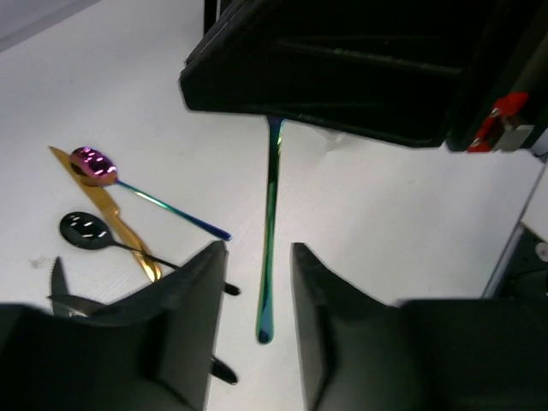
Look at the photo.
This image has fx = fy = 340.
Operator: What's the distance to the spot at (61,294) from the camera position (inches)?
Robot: ~13.7 in
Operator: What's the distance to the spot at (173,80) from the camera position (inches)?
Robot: ~18.7 in
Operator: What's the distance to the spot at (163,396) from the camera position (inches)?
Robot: ~2.9 in
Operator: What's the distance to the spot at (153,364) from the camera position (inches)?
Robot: ~2.4 in
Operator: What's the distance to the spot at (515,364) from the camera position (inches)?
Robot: ~1.2 in
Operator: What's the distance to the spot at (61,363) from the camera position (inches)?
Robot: ~1.6 in
